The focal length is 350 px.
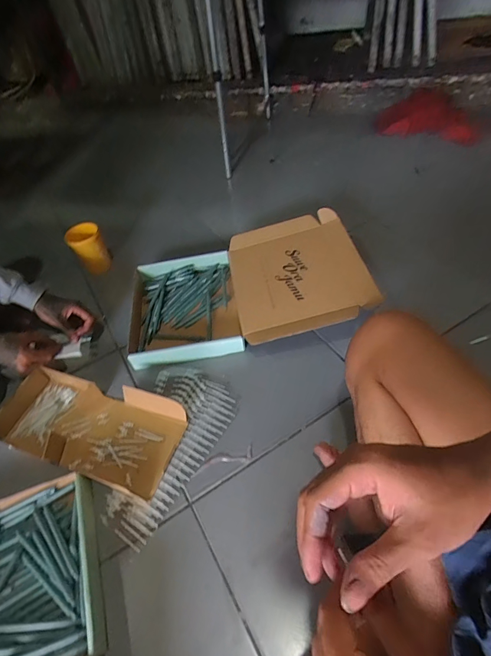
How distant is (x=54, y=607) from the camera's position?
0.503 m

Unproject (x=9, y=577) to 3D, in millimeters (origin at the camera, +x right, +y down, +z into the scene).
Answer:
(-360, 380, 537)

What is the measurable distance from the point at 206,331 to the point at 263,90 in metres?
1.097

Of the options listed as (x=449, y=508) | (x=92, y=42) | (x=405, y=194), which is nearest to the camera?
(x=449, y=508)

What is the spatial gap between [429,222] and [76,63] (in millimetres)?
1718

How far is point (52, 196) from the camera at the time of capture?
4.273 feet

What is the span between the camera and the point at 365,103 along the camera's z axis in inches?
53.90

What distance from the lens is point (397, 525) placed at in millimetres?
230

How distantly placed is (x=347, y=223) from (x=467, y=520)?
1.331 m

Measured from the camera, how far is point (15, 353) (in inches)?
28.08

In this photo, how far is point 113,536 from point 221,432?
24.4 cm

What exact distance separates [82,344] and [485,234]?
140.5 cm

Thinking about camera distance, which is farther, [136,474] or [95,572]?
[136,474]

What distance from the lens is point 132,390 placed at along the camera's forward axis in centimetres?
72.5

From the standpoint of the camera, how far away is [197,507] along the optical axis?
0.598m

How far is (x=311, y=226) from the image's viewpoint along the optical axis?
910 mm

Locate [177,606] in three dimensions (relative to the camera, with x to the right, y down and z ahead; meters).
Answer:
(-0.101, 0.412, 0.523)

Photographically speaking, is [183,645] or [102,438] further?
[102,438]

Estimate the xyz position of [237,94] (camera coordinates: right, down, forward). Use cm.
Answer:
(-3.3, -95.2, 144.3)

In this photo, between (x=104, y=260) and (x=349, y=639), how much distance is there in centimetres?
100.4

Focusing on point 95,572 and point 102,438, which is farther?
point 102,438

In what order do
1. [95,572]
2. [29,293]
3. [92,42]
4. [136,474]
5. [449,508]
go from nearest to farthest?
1. [449,508]
2. [95,572]
3. [136,474]
4. [29,293]
5. [92,42]

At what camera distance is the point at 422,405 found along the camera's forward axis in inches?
18.33
